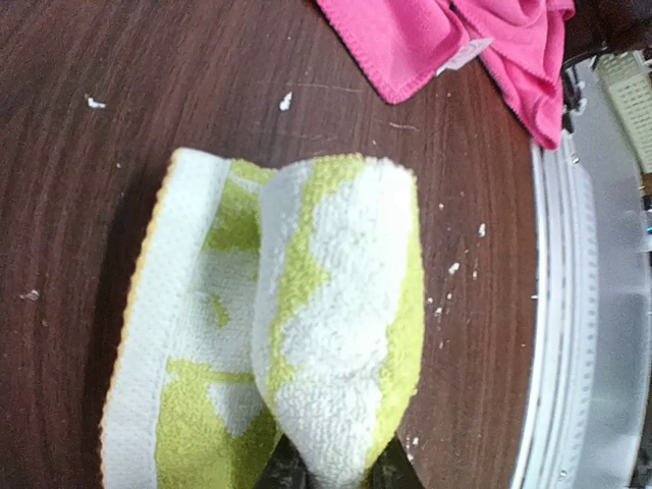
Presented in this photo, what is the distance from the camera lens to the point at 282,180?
7.0 cm

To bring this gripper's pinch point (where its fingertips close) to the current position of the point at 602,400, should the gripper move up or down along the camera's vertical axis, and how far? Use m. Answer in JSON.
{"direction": "down", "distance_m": 0.100}

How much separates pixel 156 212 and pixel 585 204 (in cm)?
33.2

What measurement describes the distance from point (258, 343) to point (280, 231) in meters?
0.024

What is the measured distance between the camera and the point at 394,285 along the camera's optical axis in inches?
2.71

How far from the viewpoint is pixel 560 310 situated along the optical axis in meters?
0.211

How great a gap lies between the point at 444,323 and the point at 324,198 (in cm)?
10.5

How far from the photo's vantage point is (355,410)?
66mm

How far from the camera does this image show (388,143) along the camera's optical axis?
0.465 ft

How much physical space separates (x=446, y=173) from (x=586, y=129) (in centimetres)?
29.1

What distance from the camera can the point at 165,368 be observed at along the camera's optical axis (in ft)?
0.238

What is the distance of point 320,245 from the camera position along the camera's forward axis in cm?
6.6

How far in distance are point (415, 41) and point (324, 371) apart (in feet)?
0.534

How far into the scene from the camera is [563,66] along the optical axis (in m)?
0.241

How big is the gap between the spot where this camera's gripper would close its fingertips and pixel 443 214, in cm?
10.7

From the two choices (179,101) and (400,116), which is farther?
(400,116)

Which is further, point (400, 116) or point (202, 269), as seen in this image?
point (400, 116)

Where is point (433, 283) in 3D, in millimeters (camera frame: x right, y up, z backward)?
(43, -12, -146)

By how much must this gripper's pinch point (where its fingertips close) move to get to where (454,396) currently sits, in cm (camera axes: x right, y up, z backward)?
(5.6, -1.4, -5.4)

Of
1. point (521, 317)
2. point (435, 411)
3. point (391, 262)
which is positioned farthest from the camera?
point (521, 317)

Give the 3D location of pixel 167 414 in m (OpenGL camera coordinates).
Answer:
(-0.041, -0.039, -0.071)

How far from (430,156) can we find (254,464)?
144mm

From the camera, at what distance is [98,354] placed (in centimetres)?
7.9

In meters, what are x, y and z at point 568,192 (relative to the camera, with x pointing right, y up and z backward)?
(0.198, 0.053, -0.241)

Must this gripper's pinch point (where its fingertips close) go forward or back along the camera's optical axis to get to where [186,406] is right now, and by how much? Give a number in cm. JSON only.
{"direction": "back", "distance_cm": 2.0}

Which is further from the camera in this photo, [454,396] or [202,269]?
[454,396]

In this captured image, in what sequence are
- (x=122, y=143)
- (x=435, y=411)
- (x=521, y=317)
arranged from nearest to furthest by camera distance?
(x=122, y=143) → (x=435, y=411) → (x=521, y=317)
